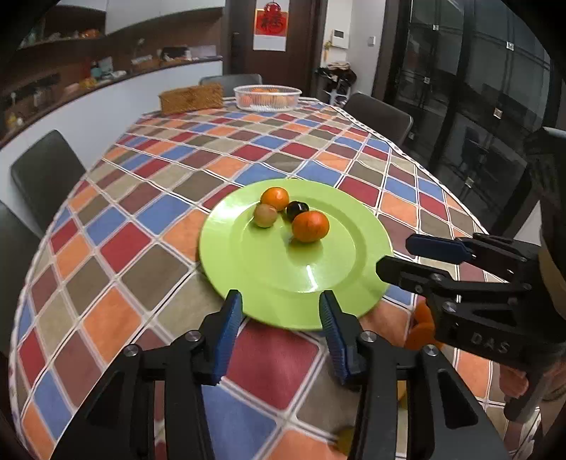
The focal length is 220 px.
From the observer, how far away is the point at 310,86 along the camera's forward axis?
6.166ft

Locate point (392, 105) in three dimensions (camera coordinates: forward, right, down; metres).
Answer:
(1.425, 0.964, -1.167)

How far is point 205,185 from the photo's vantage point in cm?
32.5

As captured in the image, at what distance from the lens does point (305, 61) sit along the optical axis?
1721 millimetres

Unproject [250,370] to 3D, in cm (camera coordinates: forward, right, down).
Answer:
(15.5, -2.5, 10.6)

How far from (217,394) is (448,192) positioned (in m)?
0.562

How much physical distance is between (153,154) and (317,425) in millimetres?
559

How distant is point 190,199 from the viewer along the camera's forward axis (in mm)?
300

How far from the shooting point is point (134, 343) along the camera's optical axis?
0.154 m

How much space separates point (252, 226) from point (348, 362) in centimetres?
20.7

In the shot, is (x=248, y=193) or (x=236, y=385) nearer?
(x=236, y=385)

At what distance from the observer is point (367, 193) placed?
34.3cm

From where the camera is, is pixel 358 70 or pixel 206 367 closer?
pixel 206 367

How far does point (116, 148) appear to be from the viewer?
18.17 inches

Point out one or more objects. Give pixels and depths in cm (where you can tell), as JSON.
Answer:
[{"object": "green plate", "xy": [283, 276], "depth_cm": 21.6}, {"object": "dark round fruit", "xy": [296, 210]}, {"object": "wicker box", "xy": [191, 97], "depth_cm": 64.7}, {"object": "tan round fruit", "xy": [265, 216], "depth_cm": 24.6}]

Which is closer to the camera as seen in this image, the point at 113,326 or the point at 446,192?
the point at 113,326

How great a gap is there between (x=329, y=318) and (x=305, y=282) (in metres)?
0.114

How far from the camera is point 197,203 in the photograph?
0.960ft
